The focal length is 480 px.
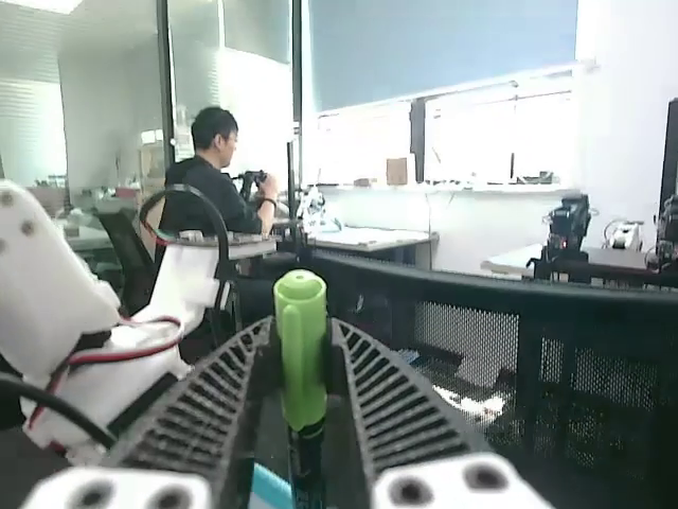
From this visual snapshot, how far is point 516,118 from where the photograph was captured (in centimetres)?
244.7

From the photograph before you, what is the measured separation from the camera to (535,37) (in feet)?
7.59

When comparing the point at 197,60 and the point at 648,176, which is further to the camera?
the point at 197,60

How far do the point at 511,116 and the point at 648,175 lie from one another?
0.70m

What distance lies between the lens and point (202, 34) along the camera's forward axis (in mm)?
2965

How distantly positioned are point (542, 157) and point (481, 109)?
42.0 cm

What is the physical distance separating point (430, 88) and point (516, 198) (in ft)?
2.62

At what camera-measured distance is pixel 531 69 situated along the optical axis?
2.35 m

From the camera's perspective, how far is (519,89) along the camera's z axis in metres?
2.41

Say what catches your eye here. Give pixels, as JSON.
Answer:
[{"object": "green marker", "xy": [301, 338]}]

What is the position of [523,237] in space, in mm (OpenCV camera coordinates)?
(982, -63, 2483)

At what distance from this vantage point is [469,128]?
8.594 ft

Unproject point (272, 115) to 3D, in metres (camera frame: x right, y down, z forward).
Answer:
(-0.414, -0.919, 3.297)

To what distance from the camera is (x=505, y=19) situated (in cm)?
239.8

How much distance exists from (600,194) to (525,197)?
0.36 metres

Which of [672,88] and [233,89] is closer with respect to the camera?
[672,88]

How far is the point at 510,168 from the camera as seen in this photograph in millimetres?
2500
